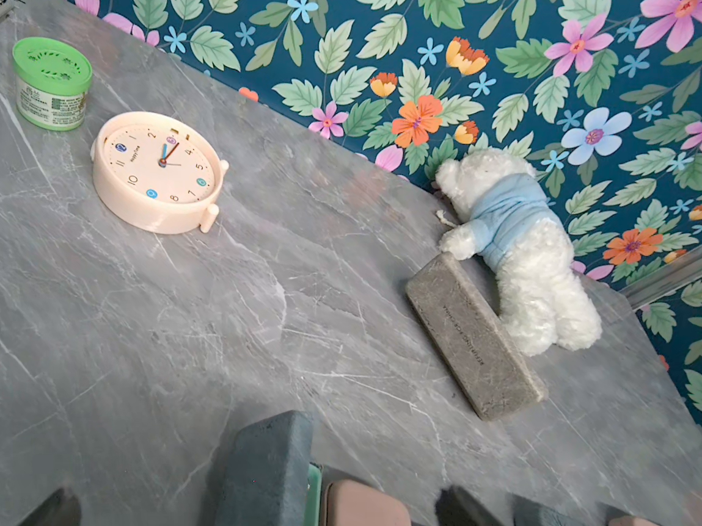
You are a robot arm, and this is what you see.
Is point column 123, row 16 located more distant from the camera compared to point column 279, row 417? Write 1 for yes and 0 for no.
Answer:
1
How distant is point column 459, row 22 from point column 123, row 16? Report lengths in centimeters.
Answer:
45.5
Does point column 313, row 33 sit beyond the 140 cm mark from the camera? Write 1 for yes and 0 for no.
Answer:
0
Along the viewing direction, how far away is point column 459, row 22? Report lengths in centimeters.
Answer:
58.3
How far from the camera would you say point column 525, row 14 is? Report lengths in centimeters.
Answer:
58.6
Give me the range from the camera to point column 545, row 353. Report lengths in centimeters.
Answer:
62.2
